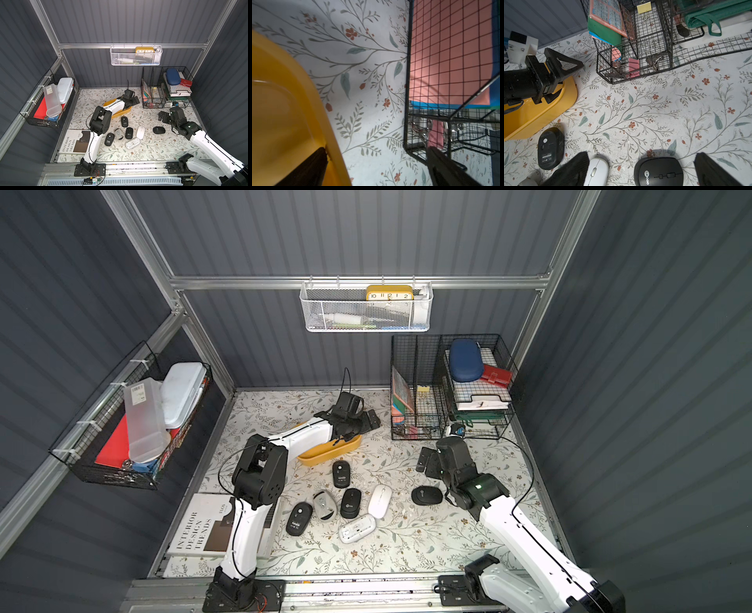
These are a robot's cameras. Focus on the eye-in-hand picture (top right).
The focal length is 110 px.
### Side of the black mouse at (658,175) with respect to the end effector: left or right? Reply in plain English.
The answer is right.

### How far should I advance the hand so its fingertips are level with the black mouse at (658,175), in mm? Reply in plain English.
Estimated 67 mm.

